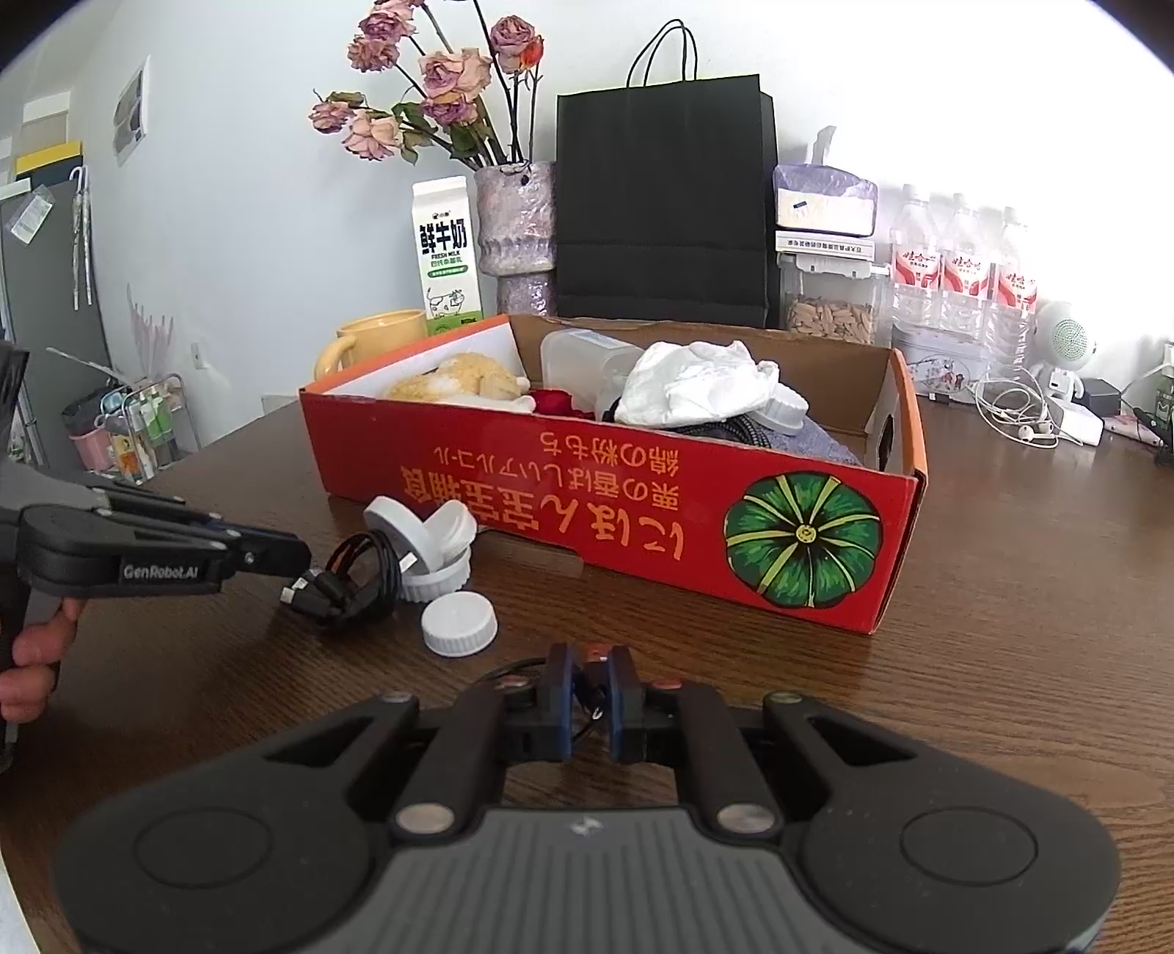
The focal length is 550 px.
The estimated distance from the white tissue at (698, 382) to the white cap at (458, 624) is 149 mm.
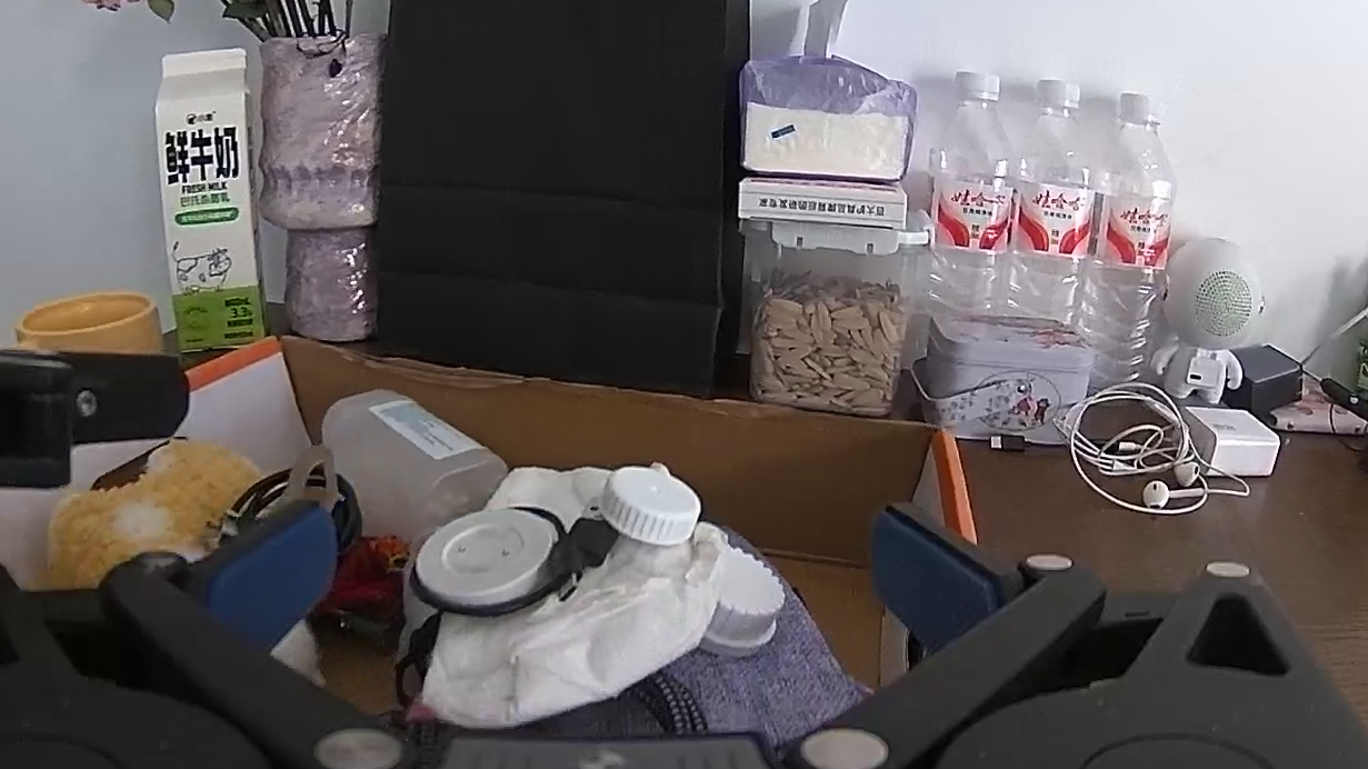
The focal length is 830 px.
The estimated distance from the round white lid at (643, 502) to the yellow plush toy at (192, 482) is 170 mm.
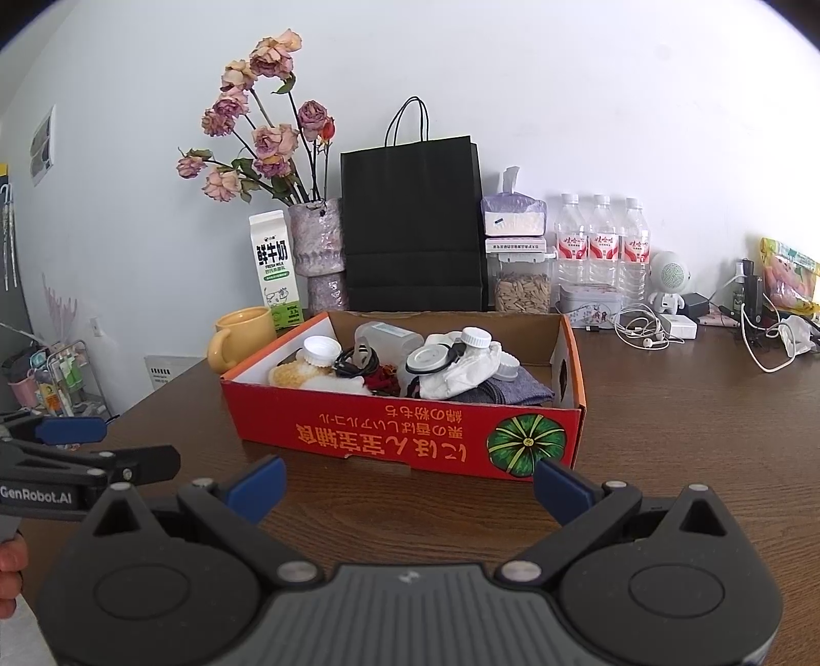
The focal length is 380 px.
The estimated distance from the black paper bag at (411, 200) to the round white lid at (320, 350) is 365 mm.
